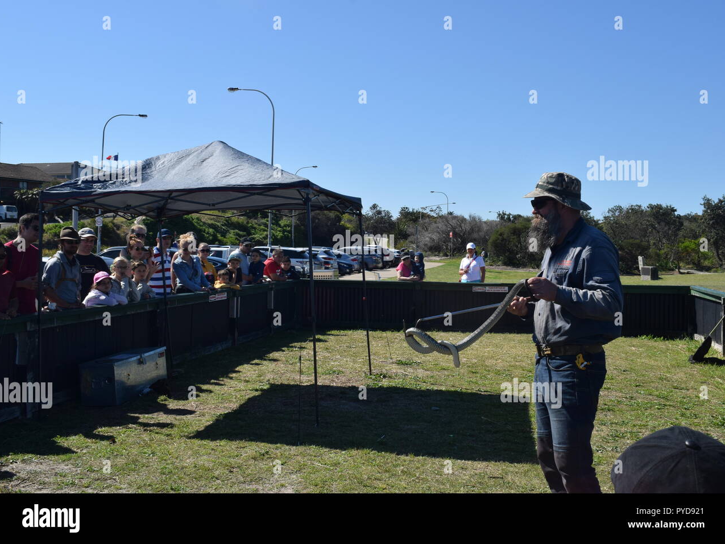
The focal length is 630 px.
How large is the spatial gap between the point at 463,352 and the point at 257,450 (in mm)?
6685

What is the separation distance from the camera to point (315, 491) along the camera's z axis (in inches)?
196

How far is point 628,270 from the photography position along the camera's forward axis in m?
45.2

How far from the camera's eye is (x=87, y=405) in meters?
7.57

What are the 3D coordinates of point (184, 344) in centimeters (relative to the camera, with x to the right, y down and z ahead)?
(-304, 124, 1070)

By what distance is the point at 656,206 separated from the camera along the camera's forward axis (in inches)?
2700

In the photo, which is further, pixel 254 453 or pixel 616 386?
pixel 616 386

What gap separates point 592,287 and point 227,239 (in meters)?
54.6

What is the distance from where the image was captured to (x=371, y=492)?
4961mm

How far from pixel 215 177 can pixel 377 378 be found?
3.84m

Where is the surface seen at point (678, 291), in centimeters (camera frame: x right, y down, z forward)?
(714, 43, 1416)

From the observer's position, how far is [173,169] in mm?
8511

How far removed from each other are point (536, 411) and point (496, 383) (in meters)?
5.56

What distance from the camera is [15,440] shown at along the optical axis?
20.3ft

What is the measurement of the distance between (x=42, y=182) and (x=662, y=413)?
81.5 meters

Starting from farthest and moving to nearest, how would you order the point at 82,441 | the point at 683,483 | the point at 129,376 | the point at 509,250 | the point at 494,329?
the point at 509,250, the point at 494,329, the point at 129,376, the point at 82,441, the point at 683,483

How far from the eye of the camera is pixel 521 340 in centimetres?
1379

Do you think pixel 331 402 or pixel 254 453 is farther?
pixel 331 402

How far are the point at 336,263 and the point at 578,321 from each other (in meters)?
30.7

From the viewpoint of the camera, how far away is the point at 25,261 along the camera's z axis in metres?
7.47

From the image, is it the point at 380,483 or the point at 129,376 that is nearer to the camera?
the point at 380,483

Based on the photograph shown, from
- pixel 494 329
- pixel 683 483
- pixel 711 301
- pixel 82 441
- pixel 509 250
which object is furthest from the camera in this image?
pixel 509 250

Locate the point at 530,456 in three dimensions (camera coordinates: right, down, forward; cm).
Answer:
(160, 175, 593)
